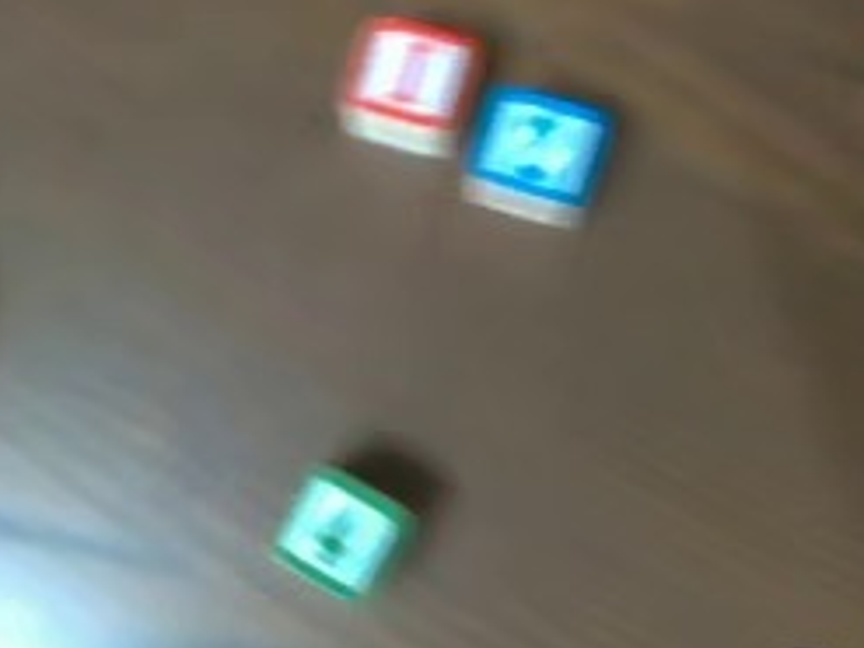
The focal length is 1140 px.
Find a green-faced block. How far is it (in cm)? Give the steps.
Pixel: (341, 537)
Opposite edges: (315, 583), (372, 486)
Apparent size = sqrt((372 - 315)^2 + (583 - 486)^2) = 113 px
Real size: about 3.1 cm
Depth = focal length * real size / apparent size = 1140 * 3.1 / 113 = 31.3 cm
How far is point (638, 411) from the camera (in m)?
0.346
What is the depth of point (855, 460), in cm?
33.8
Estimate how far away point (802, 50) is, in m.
0.356
